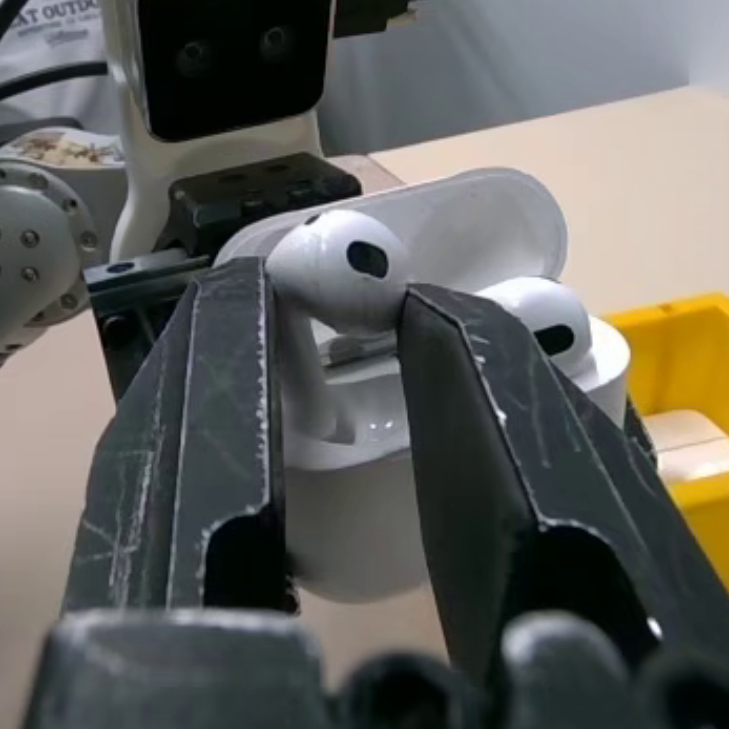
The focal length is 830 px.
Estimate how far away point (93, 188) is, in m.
0.261
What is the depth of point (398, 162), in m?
0.758
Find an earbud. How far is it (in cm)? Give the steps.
Location: (545, 303)
Opposite edges: (511, 279), (589, 350)
Size in pixels = √((589 − 511)² + (350 − 279)²) = 105 px
Actual size ≈ 1.6 cm
Depth = focal length × actual size / size in pixels = 830 × 1.6 / 105 = 12.6 cm
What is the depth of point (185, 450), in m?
0.063
